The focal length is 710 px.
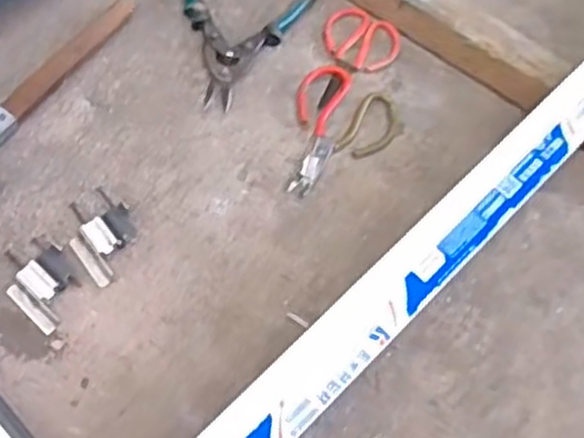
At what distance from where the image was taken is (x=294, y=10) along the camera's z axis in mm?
915

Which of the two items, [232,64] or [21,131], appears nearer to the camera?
[21,131]

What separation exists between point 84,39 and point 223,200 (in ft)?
0.833

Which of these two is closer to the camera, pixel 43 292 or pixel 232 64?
pixel 43 292

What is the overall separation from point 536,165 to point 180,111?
0.376 m

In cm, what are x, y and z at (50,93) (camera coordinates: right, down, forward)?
(-27.8, -14.6, 78.0)

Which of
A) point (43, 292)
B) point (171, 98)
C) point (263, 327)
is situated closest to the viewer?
point (43, 292)

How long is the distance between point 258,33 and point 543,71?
1.105 ft

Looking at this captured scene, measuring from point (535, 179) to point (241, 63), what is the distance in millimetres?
340

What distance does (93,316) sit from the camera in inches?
27.70

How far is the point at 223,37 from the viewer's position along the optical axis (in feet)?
2.895

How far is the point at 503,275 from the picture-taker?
0.871 metres

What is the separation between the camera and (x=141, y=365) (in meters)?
0.699

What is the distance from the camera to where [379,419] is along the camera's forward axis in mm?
762

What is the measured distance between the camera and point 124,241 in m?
0.723

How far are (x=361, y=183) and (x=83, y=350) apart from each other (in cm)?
37.5

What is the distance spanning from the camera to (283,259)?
80.1 cm

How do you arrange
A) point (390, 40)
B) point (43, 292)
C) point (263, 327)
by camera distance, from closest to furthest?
1. point (43, 292)
2. point (263, 327)
3. point (390, 40)

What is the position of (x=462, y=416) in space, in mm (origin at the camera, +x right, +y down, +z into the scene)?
(162, 201, 790)

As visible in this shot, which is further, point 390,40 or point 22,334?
point 390,40

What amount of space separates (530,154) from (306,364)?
0.337m

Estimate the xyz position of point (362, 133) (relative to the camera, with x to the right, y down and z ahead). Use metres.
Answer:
(0.074, -0.101, 0.888)

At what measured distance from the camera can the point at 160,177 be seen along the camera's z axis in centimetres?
78.7
